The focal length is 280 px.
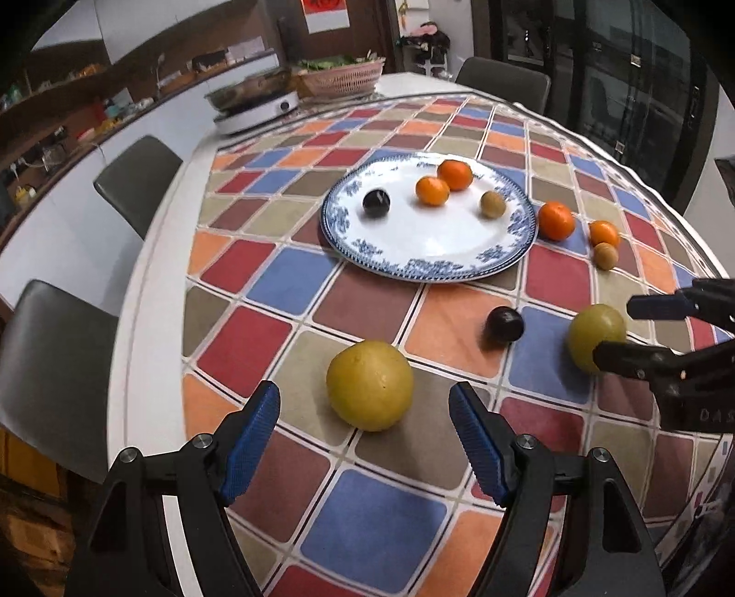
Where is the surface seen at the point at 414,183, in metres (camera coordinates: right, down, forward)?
(0.058, -0.148, 0.297)

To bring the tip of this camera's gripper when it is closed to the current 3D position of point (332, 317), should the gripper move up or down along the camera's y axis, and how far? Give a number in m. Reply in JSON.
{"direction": "up", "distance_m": 0.031}

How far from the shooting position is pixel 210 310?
0.237 meters

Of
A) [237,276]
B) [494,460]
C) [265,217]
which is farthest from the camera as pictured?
[265,217]

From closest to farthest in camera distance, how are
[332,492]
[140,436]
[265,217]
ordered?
[332,492]
[140,436]
[265,217]

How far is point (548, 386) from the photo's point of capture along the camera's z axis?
15.6cm

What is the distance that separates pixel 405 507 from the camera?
0.132 m

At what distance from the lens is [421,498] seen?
134 millimetres

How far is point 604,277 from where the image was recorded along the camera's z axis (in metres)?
0.195

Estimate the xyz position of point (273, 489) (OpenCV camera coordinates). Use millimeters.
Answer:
(-57, 111, 145)

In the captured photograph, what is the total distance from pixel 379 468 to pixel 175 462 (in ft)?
0.389

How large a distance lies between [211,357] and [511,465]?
0.726 feet

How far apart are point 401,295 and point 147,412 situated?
245 millimetres

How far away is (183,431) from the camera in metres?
0.172

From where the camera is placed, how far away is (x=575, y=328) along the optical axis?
0.149 m

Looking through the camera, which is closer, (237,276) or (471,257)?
(471,257)

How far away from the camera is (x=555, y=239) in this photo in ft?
0.717

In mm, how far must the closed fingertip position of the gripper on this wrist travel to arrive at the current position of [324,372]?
64

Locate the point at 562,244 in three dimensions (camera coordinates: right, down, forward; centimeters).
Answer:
(19.4, -6.6, 22.2)

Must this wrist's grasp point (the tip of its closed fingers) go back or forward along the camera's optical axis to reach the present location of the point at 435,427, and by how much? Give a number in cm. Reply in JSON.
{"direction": "forward", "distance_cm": 2.6}

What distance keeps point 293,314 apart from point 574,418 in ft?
0.728

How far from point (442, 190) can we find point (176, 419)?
0.315 metres

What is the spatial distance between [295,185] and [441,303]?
0.260m

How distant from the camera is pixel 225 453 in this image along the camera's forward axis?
6.9 cm

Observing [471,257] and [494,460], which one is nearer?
[494,460]

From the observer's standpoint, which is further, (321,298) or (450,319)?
(321,298)

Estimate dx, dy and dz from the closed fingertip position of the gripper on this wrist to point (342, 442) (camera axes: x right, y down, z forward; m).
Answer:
(-0.013, 0.045, 0.029)
